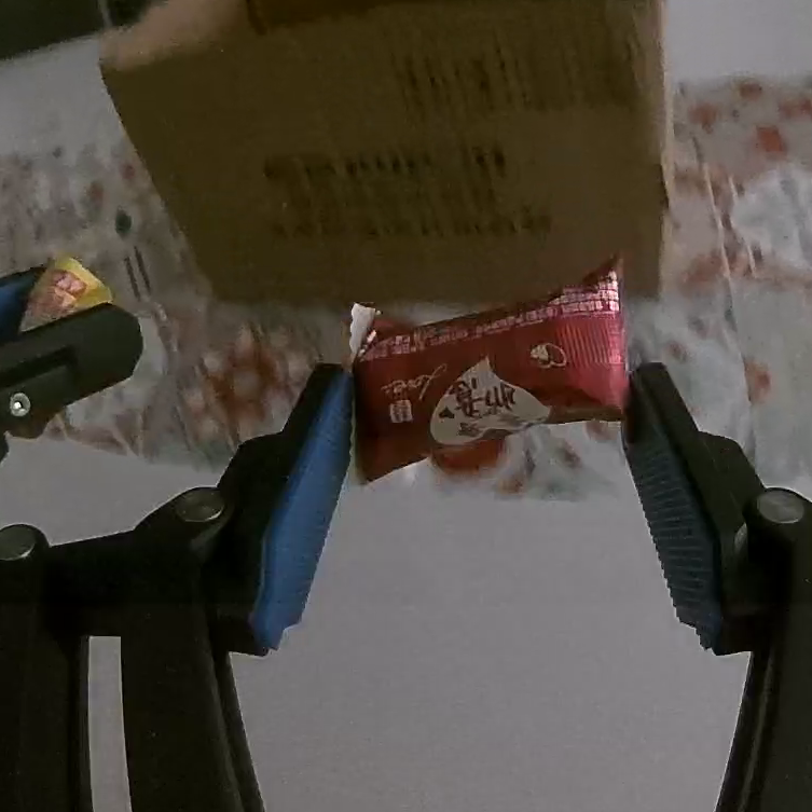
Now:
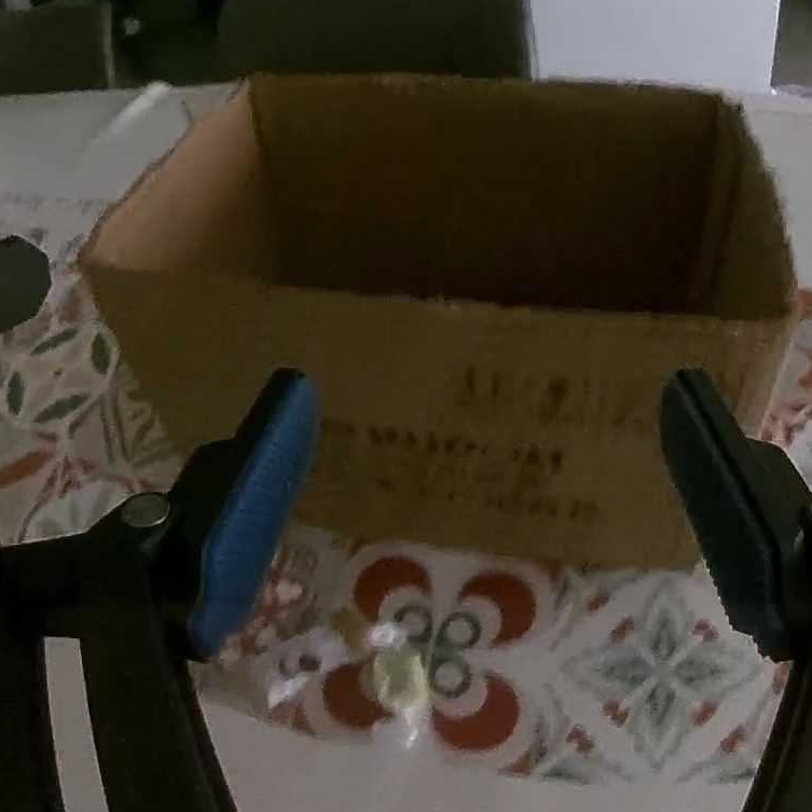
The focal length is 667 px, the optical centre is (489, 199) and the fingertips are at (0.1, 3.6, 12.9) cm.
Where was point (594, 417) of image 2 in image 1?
[520, 103]
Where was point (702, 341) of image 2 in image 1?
[584, 7]
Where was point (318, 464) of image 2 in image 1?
[310, 223]
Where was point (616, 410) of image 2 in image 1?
[536, 93]
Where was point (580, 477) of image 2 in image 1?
[524, 180]
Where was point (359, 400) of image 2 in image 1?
[331, 129]
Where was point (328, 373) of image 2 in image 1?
[306, 112]
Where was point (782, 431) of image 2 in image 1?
[731, 183]
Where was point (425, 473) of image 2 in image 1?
[398, 206]
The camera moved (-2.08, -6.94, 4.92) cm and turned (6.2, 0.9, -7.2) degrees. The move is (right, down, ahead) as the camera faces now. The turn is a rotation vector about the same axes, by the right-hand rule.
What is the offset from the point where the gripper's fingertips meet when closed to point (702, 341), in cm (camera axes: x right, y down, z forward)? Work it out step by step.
In image 1: (584, 7)
Lens distortion: small
Without the rotation = (584, 7) rotated by (-6.2, -0.9, 7.2) degrees = (589, 96)
Shift in y = 96 - 341 = -245 px
Pixels from centre = 96 - 199 = -103 px
Depth = (focal length * move down - pixels from centre * move ahead) / shift = (667 * (-6.94) - (-103) * 4.92) / (-245) = (-4628.98 - (-506.76)) / (-245) = -4122.22 / (-245) = 16.8 cm
Right of the camera ~ 5.7 cm
Down from the camera ~ 3.8 cm
Offset = (right, down, depth) - fingertips = (5.7, 3.8, 16.8) - (0.1, 3.6, 12.9) = (5.6, 0.2, 3.9) cm
Between the fingers? no
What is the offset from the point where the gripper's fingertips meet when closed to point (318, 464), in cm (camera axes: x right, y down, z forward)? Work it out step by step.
In image 1: (310, 223)
Lens distortion: too large to triangulate
Depth by eye ~ 22.9 cm
Right of the camera ~ -6.4 cm
Down from the camera ~ 9.9 cm
Offset = (right, down, depth) - fingertips = (-6.4, 9.9, 22.9) - (0.1, 3.6, 12.9) = (-6.5, 6.3, 10.0) cm
Between the fingers? no
